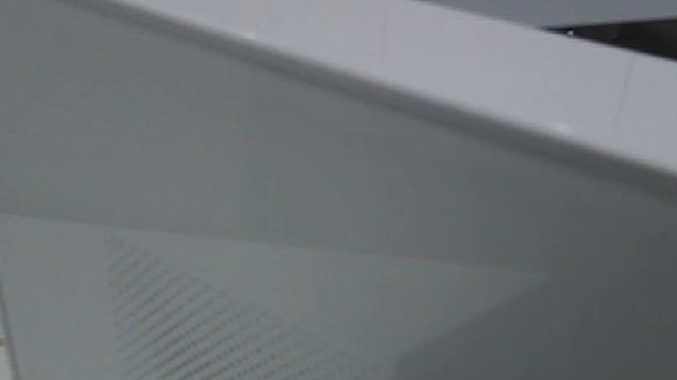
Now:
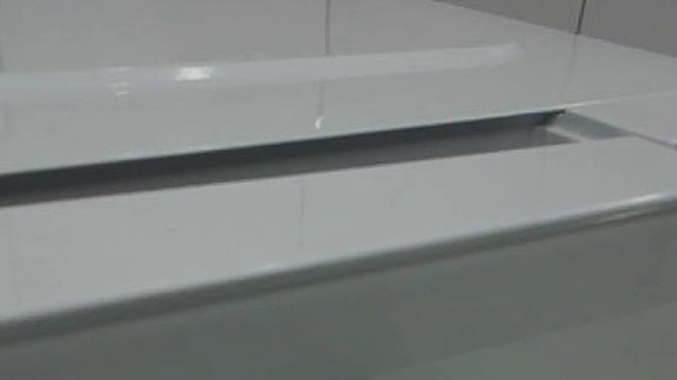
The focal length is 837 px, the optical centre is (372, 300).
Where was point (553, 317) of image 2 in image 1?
out of view
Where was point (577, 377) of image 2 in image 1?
out of view
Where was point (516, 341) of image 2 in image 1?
out of view
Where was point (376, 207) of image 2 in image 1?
out of view
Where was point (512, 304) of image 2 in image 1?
out of view
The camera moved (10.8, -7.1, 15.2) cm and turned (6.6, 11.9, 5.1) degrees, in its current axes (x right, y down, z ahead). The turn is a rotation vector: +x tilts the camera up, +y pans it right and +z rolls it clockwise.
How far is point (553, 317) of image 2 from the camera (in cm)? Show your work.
Match in image 1: out of view, so can't triangulate
Estimated depth ≈ 14.0 cm
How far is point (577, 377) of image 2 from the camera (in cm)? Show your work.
Match in image 1: out of view, so can't triangulate
Estimated depth ≈ 15.2 cm
